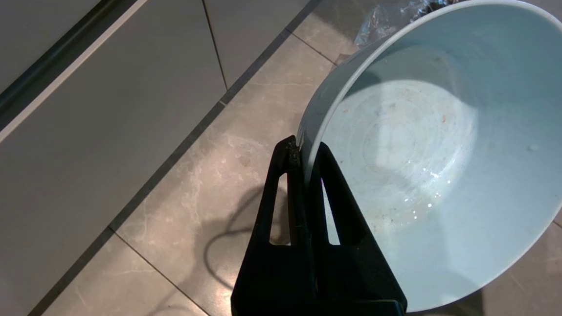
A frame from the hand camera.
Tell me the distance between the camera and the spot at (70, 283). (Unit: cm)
61.5
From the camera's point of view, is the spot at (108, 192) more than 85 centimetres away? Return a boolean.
false
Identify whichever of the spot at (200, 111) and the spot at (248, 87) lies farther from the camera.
spot at (248, 87)
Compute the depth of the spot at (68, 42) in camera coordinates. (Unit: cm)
26.8
